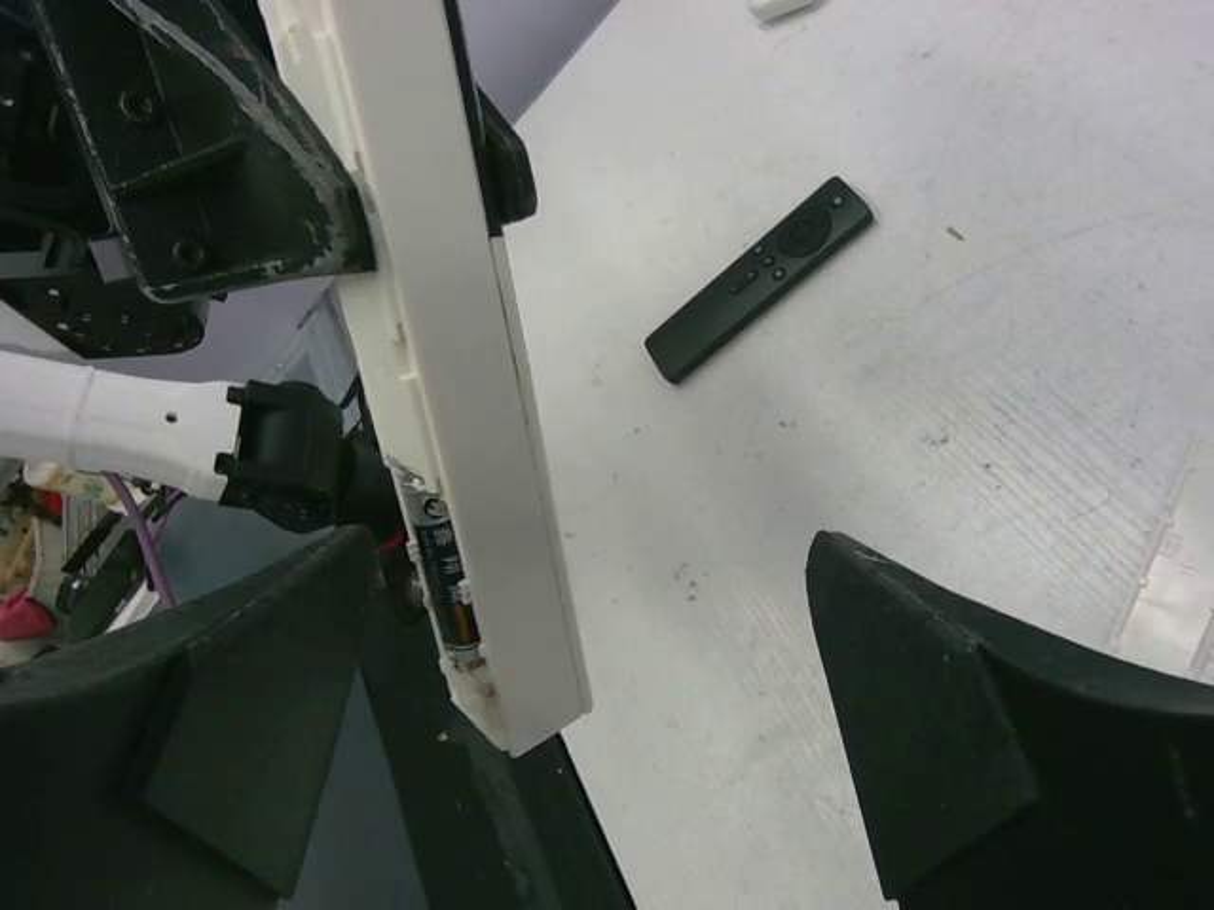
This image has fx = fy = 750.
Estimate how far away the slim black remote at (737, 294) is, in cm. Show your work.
Actual span ≈ 14.8 cm
Edges: (656, 363), (857, 195)
Span in pixels = √((857 - 656)² + (363 - 195)²) = 262 px
Depth = focal length × actual span / span in pixels = 750 × 14.8 / 262 = 42.4 cm
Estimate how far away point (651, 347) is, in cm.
47.0
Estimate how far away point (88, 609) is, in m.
0.831
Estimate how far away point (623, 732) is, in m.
0.413
